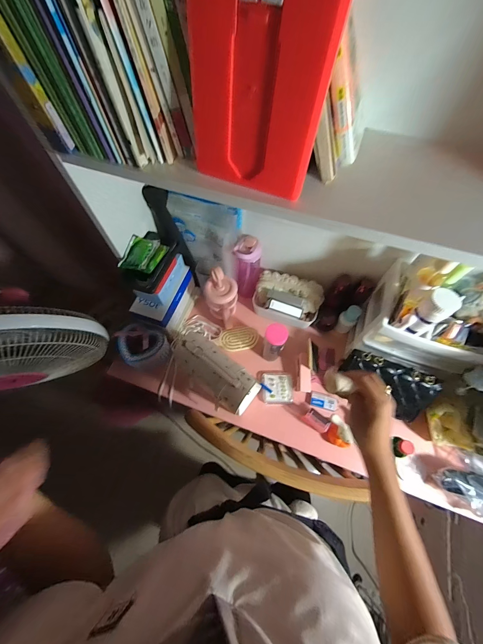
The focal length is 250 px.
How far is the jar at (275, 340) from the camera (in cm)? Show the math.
Opposite edges: (282, 324), (264, 359)
Physical span ≈ 10.6 cm
Apparent span = sqrt((282 - 264)^2 + (359 - 324)^2) = 39 px
Distance = focal length * physical span / apparent span = 250 * 10.6 / 39 = 67.9 cm
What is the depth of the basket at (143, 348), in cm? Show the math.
Opposite edges: (116, 345), (170, 346)
Physical span ≈ 15.3 cm
Apparent span = sqrt((170 - 116)^2 + (346 - 345)^2) = 54 px
Distance = focal length * physical span / apparent span = 250 * 15.3 / 54 = 70.8 cm
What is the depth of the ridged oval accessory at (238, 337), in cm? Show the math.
Opposite edges: (212, 340), (257, 332)
Physical span ≈ 13.8 cm
Apparent span = sqrt((257 - 212)^2 + (340 - 332)^2) = 46 px
Distance = focal length * physical span / apparent span = 250 * 13.8 / 46 = 75.0 cm
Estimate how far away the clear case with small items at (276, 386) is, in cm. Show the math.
Opposite edges: (262, 388), (293, 388)
Physical span ≈ 8.6 cm
Apparent span = 293 - 262 = 31 px
Distance = focal length * physical span / apparent span = 250 * 8.6 / 31 = 69.4 cm
